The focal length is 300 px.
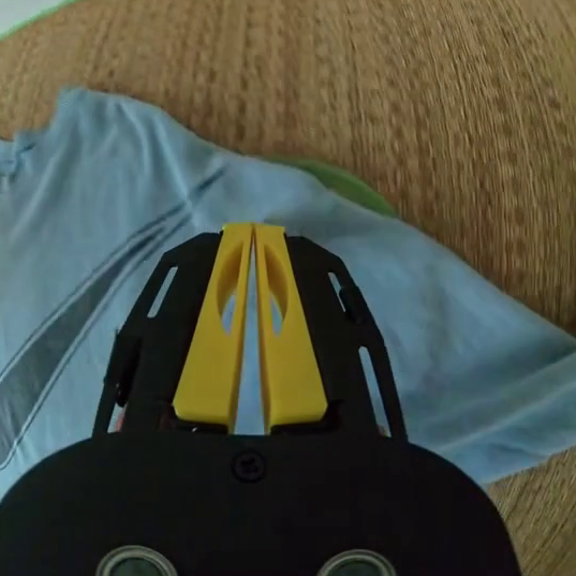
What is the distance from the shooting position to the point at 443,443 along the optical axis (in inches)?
6.76

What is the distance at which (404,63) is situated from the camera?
6.40 inches

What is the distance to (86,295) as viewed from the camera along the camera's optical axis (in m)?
0.20

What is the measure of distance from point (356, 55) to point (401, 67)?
0.03 meters

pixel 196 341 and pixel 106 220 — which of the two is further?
pixel 106 220

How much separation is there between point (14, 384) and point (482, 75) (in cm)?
48.1

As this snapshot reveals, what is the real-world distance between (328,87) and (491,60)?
0.431ft

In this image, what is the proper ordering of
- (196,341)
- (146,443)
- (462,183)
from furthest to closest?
(462,183)
(196,341)
(146,443)

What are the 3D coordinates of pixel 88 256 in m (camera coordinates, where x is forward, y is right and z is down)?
(0.192, -0.147, -0.019)

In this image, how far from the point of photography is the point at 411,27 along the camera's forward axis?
15.9 cm

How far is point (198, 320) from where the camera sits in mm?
79

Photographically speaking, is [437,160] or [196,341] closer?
[196,341]

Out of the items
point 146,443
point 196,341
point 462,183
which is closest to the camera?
point 146,443

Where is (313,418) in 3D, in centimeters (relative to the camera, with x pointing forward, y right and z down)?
(6.6, 0.6, 3.0)

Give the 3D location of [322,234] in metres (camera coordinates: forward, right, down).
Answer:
(0.169, 0.020, -0.030)

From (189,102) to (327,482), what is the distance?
22.7 cm

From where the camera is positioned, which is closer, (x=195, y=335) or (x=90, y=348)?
(x=195, y=335)

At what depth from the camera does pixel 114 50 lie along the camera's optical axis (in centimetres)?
18.5

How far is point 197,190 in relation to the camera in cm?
17.7

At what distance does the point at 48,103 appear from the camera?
0.20m

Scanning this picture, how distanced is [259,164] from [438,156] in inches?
4.49

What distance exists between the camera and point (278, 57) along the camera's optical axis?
172mm

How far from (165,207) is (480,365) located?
0.23 m
